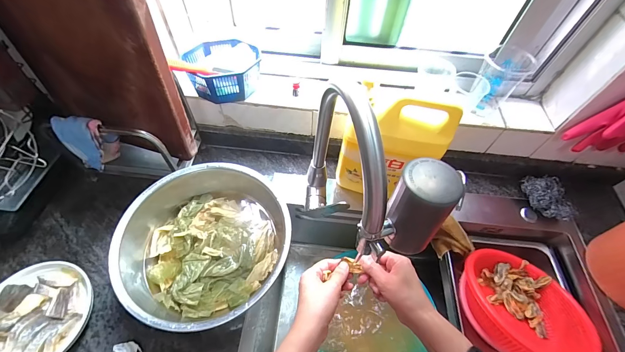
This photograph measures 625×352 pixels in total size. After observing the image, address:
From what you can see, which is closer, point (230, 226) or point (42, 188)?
point (230, 226)

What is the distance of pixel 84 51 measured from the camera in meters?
0.449

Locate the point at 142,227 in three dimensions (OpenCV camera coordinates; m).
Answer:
(-0.333, 0.102, 0.560)

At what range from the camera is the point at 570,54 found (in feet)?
1.780

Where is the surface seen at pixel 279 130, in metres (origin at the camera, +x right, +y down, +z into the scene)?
(-0.076, -0.103, 0.655)

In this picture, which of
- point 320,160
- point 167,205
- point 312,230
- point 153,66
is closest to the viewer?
point 153,66

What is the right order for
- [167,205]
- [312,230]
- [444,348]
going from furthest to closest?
[312,230], [167,205], [444,348]

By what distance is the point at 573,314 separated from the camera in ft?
1.798

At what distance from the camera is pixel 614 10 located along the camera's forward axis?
470 millimetres

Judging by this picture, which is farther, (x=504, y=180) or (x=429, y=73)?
(x=504, y=180)

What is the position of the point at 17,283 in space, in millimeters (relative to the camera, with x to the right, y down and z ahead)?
(-494, 180, 478)

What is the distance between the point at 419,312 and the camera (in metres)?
0.360

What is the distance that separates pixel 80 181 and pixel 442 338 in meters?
0.756

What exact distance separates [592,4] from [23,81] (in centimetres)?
98.0

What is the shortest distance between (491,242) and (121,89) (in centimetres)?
80.2

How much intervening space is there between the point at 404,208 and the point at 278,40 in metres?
0.502

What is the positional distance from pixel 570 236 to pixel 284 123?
660mm

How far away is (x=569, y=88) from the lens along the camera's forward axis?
1.808 ft

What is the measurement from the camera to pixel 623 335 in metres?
0.505

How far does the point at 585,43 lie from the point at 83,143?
2.961 ft

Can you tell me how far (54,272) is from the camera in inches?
19.70

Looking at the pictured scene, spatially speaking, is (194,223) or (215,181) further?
(215,181)

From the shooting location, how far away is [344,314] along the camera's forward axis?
1.988 feet
